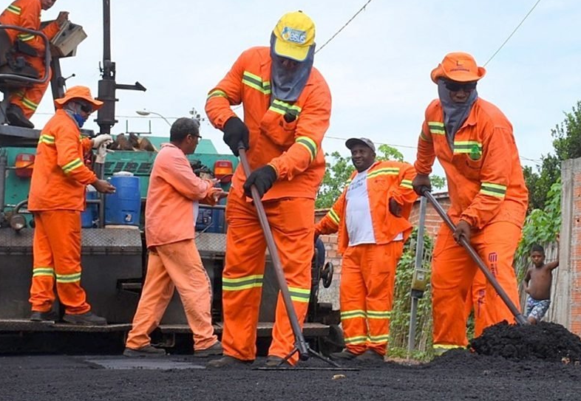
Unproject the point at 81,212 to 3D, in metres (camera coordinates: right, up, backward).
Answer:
(-1.52, -0.09, -8.56)

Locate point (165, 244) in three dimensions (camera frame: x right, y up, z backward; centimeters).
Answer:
(-85, -30, -797)

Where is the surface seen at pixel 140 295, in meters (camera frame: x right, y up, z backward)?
(-1.09, -0.69, -8.50)

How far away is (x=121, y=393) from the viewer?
4663 millimetres

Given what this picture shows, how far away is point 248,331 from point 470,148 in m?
1.71

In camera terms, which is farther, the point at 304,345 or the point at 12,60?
the point at 12,60

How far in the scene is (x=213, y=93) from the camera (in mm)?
6640

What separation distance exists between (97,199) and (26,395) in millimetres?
4102

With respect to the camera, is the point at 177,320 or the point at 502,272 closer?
the point at 502,272

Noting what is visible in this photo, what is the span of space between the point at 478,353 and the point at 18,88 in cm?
395

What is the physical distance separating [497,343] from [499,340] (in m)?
0.02

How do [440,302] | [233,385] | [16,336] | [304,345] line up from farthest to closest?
[16,336]
[440,302]
[304,345]
[233,385]

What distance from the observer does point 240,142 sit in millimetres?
6419

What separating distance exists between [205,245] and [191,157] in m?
0.93

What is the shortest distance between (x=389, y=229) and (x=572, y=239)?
2331 mm

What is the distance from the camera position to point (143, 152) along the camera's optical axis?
9588 mm

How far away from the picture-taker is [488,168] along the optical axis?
6877 millimetres

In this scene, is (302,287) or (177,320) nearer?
(302,287)

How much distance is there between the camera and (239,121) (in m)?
6.43

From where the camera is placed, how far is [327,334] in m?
8.58

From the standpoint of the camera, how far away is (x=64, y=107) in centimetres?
853

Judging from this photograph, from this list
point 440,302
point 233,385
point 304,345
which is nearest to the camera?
point 233,385

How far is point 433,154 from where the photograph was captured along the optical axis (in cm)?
768
